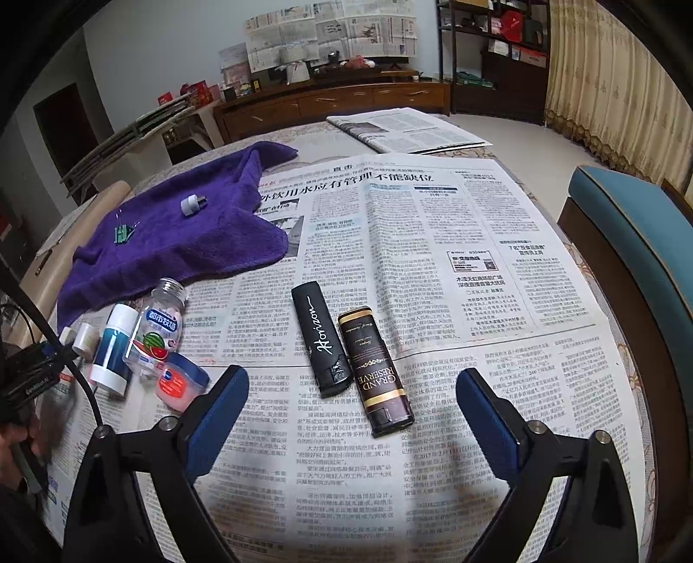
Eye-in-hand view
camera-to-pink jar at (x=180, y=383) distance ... 14.1 centimetres
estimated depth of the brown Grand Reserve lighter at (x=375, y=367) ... 14.5 centimetres
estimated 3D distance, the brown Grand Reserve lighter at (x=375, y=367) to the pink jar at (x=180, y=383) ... 12.6 centimetres
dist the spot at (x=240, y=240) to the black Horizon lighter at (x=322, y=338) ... 12.1 centimetres
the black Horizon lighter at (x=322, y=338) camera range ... 15.9 centimetres
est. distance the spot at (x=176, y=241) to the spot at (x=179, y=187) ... 21.6 centimetres
